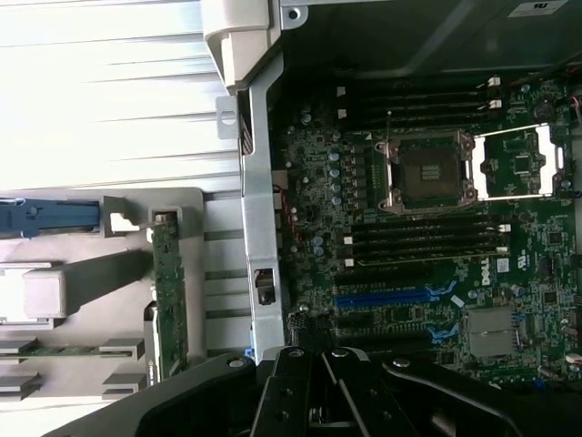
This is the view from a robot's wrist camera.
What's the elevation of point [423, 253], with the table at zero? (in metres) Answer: Roughly 0.019 m
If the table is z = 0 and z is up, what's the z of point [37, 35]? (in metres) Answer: Roughly 0.000 m
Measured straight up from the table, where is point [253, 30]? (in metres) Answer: Roughly 0.167 m
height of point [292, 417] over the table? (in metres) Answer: Roughly 0.287 m
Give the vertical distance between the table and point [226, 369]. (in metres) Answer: Roughly 0.264 m
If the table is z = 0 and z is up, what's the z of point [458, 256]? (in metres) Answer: Roughly 0.019 m
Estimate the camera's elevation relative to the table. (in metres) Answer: Roughly 0.361 m
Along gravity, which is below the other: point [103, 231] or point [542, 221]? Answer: Point [542, 221]
